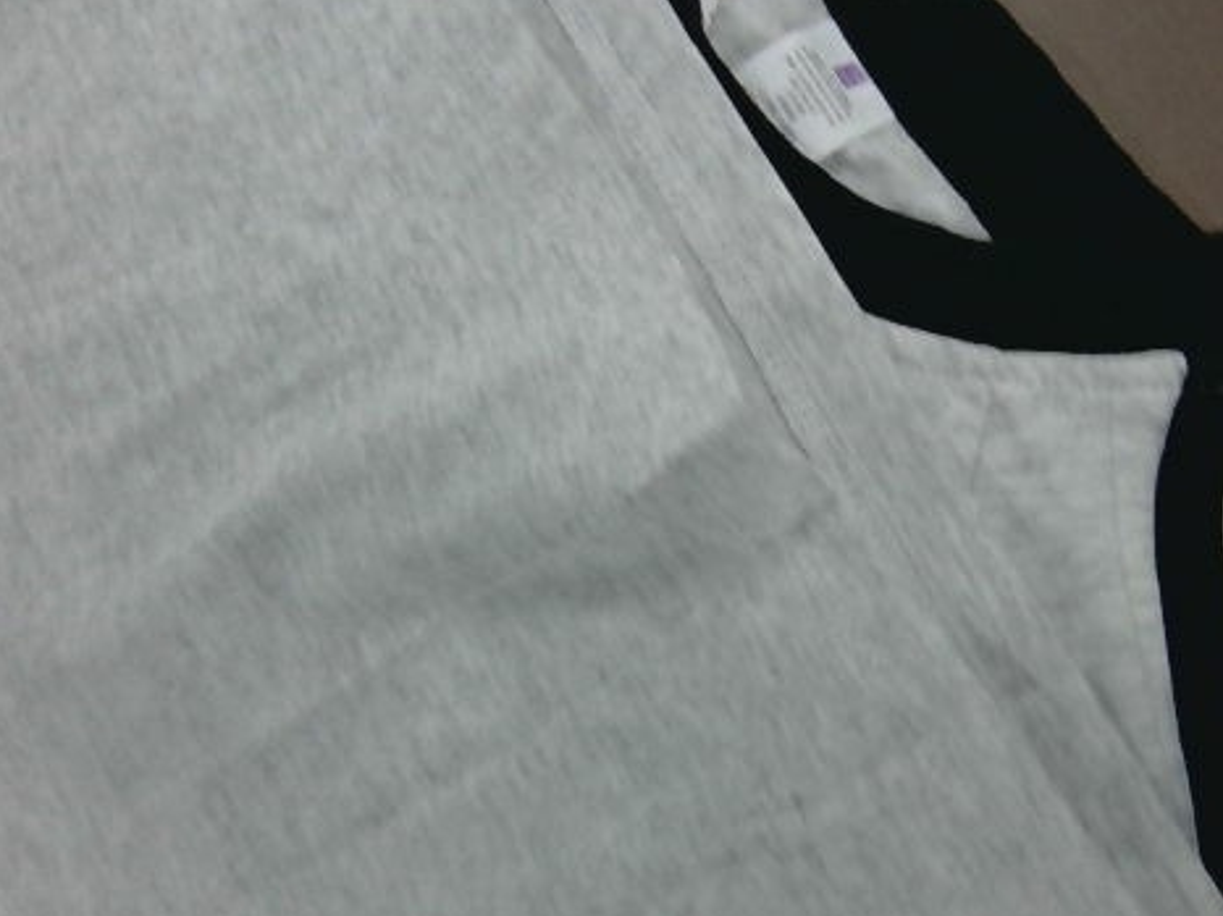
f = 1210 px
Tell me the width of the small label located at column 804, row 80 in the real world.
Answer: It's about 2.0 centimeters across.
